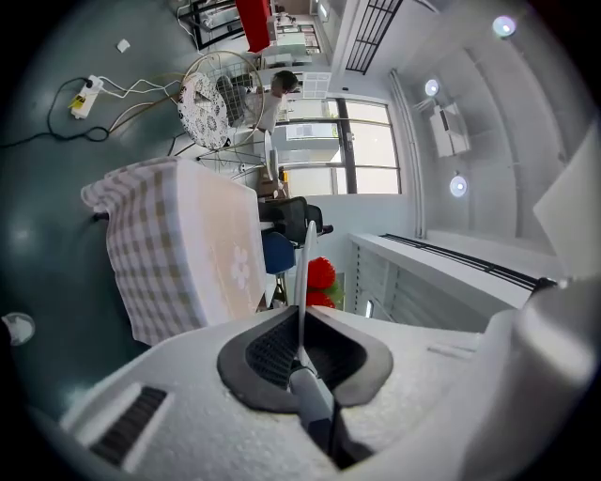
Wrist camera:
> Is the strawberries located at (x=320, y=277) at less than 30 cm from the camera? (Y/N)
Y
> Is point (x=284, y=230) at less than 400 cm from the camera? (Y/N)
Y
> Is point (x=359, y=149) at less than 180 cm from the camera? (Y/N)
N
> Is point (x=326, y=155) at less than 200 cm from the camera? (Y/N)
N
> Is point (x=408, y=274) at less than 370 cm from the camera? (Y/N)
Y
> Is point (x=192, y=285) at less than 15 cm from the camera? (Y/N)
N
